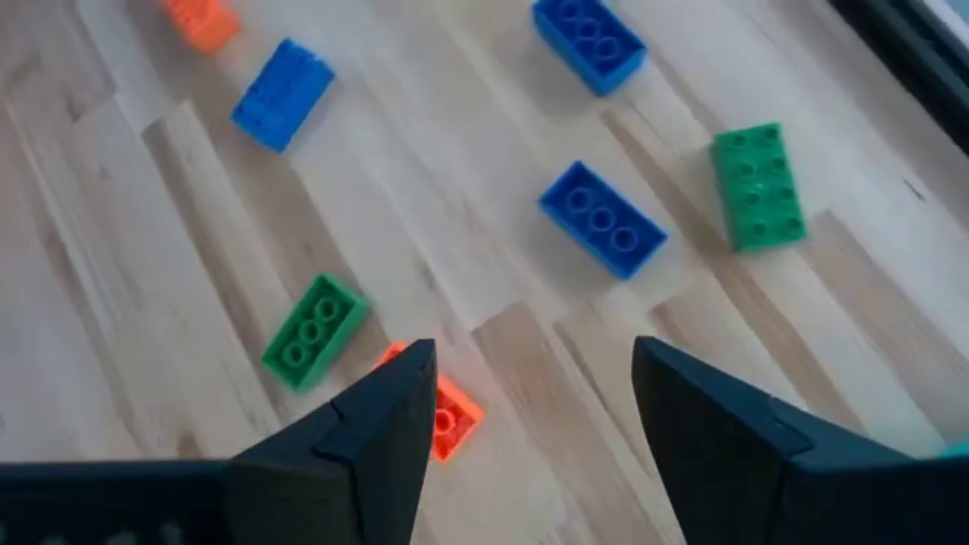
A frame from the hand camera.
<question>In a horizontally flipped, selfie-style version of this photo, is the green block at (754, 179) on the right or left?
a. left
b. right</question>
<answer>a</answer>
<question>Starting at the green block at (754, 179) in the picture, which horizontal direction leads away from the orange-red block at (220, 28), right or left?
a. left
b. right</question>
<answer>b</answer>
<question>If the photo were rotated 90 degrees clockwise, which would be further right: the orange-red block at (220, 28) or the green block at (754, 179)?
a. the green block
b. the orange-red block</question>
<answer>b</answer>
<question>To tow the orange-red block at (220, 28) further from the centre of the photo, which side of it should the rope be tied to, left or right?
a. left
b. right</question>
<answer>a</answer>
